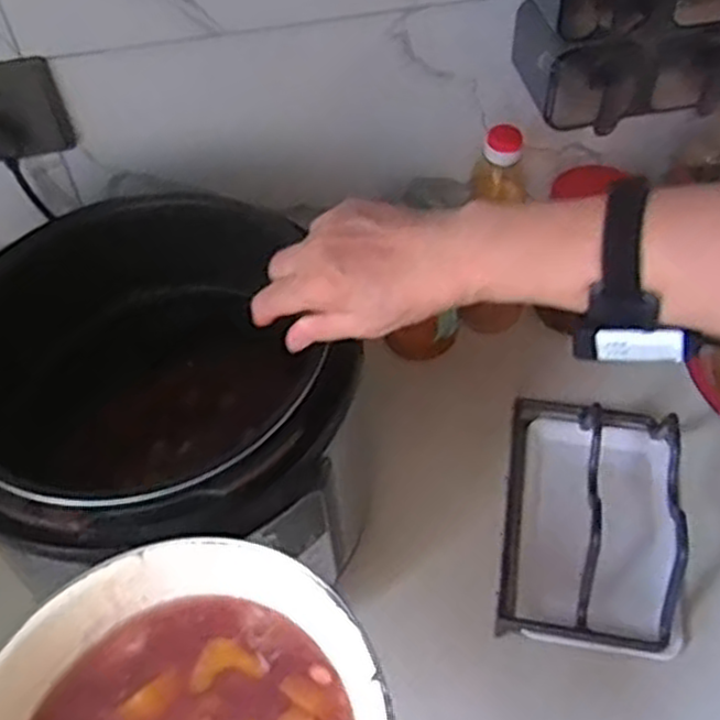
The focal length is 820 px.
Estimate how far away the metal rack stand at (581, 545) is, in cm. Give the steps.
Endpoints: (594, 403), (594, 651)
True span ≈ 21.0 cm
Apparent span = 651 − 403 = 248 px
Distance from the camera = focal length × true span ÷ apparent span = 820 × 21.0 ÷ 248 = 69.4 cm
